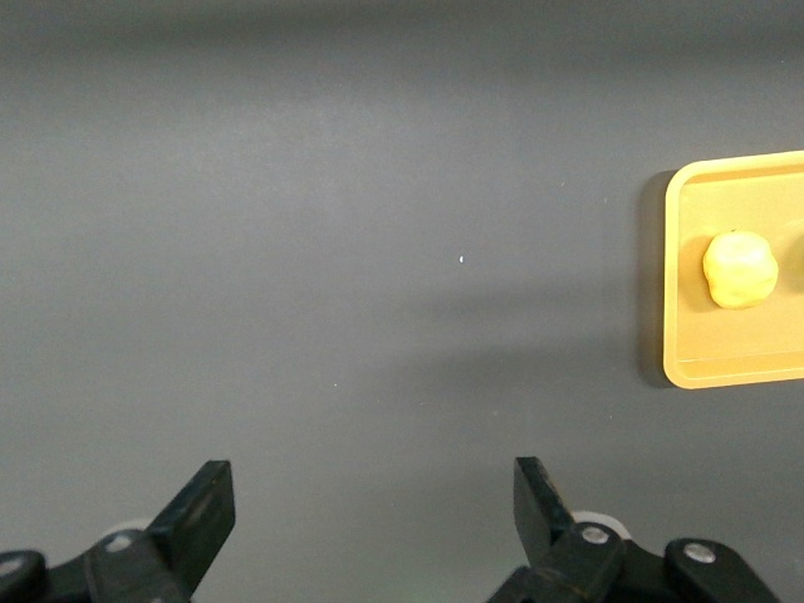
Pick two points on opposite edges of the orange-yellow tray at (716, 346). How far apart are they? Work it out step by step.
Actual size ~ 26.5 cm
Opposite edges: (733, 158), (733, 383)
Size in pixels = 383 - 158 = 225 px
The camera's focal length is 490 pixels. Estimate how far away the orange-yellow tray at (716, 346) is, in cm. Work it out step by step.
Distance from the camera = focal length * actual size / size in pixels = 490 * 26.5 / 225 = 57.7 cm
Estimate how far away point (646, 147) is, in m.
0.546
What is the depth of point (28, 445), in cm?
62.2
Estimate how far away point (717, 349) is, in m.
0.591
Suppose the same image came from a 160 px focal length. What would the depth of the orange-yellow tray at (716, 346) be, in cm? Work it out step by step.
Distance from the camera = focal length * actual size / size in pixels = 160 * 26.5 / 225 = 18.8 cm
